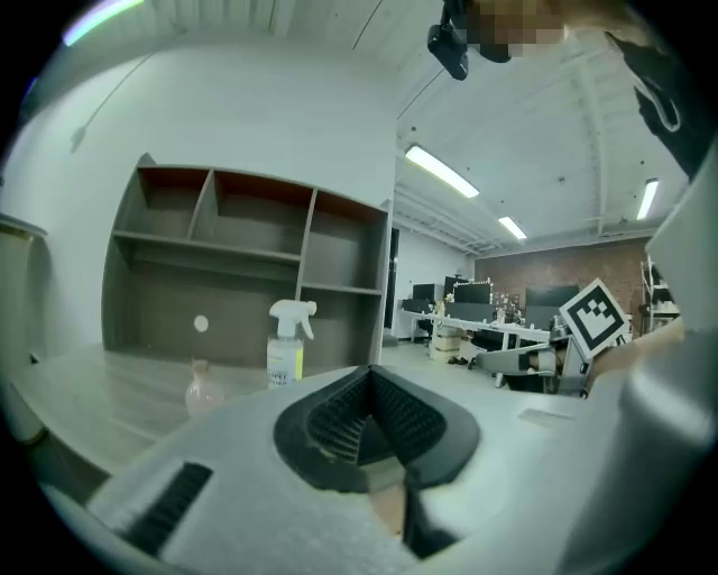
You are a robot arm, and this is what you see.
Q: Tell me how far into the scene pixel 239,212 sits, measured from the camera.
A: 0.459m
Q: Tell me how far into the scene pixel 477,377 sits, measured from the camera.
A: 1.858m
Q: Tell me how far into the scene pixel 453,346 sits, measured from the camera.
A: 2.528m
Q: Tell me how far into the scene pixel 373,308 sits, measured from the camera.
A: 0.566m
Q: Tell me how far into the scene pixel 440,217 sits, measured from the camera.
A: 3.092m
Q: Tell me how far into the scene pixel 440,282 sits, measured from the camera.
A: 4.286m
